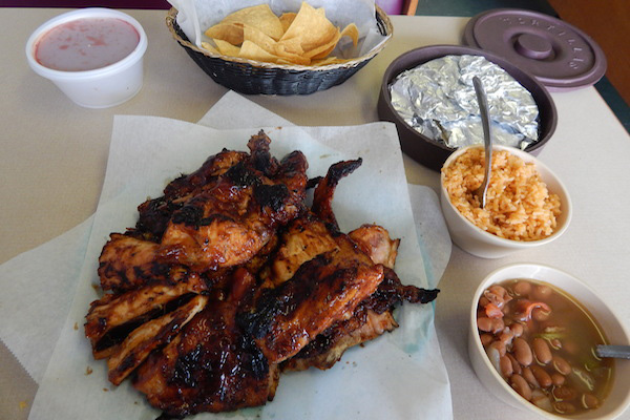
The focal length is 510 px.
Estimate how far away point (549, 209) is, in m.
0.446
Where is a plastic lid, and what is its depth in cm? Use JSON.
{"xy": [539, 46], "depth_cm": 62.2}
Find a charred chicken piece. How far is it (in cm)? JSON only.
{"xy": [359, 323], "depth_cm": 38.4}
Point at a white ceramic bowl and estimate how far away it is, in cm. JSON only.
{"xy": [489, 239], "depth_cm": 42.7}
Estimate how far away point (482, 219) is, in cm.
44.2
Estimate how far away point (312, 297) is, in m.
0.363
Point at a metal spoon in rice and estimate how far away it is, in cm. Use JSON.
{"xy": [485, 140], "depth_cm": 46.7}
